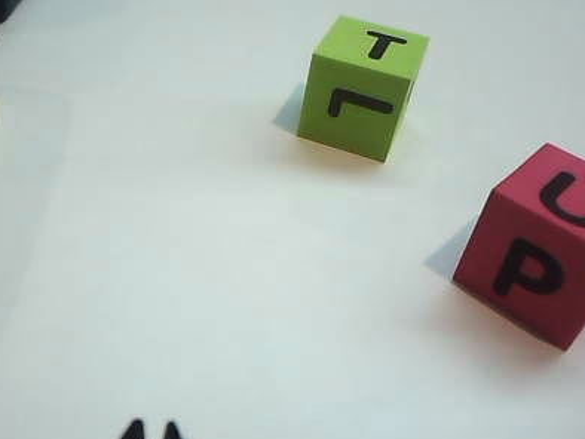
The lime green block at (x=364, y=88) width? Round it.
approx. 5cm
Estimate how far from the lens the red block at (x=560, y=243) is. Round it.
approx. 25cm
